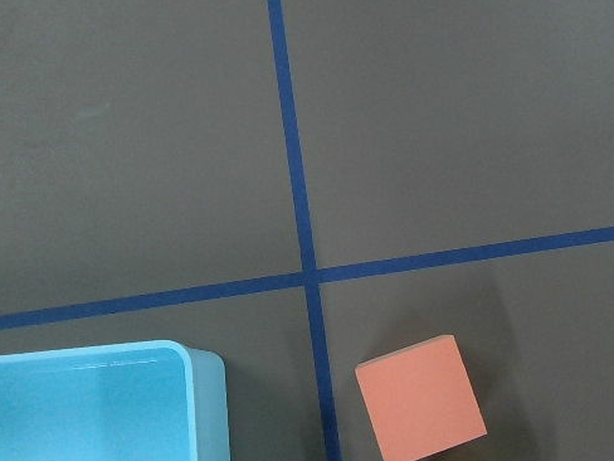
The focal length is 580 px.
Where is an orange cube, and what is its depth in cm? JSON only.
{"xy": [417, 387], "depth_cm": 34.7}
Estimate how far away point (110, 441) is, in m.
0.398
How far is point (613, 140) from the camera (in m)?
0.427
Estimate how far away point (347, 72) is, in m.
0.433
